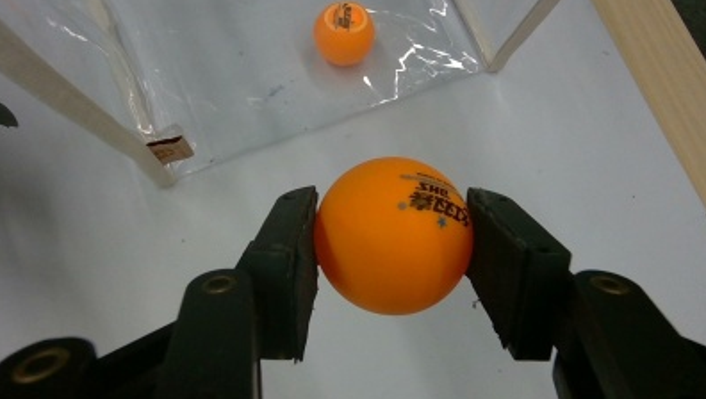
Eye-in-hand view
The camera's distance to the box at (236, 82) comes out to 262 mm.
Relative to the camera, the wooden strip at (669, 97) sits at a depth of 319 mm.
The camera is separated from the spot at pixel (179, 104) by 256 mm.
